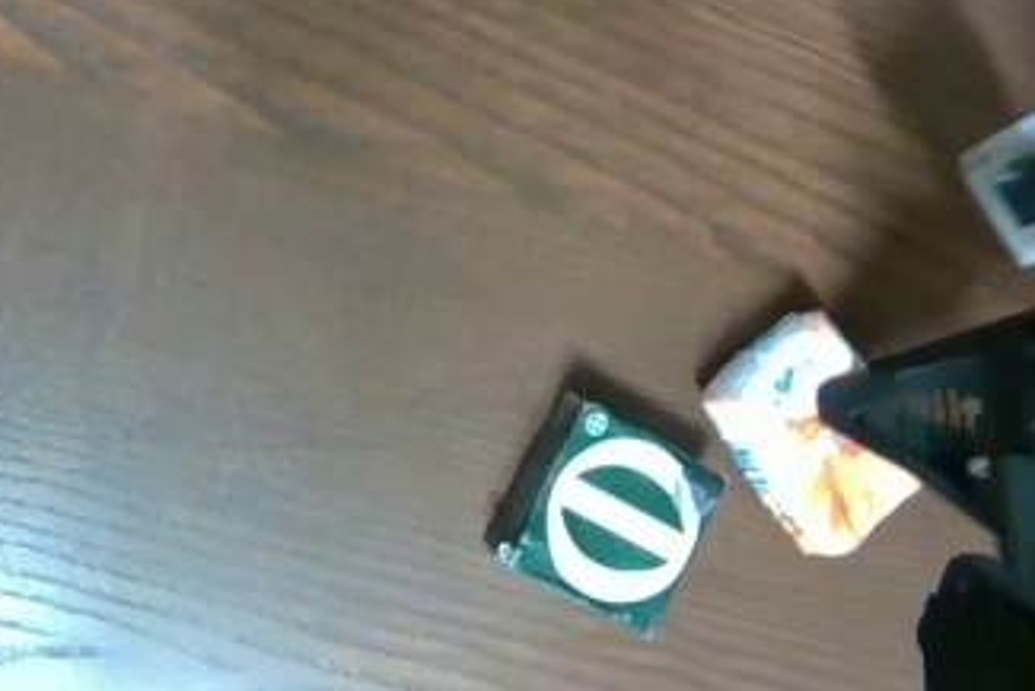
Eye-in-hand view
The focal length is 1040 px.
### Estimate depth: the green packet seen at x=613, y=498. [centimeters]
It's roughly 35.4 centimeters from the lens.

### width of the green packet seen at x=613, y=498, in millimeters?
Best guess: 66 millimeters.

